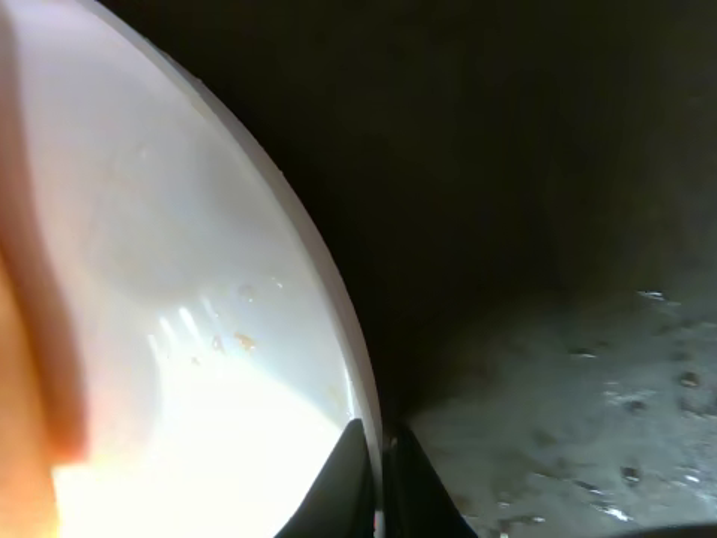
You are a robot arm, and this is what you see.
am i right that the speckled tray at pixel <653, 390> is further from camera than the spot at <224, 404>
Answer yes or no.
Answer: No.
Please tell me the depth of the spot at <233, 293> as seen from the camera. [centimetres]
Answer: 11.9cm.
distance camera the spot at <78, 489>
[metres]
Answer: 0.153m.
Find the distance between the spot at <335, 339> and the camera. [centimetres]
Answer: 11.1cm.
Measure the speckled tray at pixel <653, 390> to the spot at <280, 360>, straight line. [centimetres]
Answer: 8.0cm.
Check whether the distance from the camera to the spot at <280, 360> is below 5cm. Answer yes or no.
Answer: No.
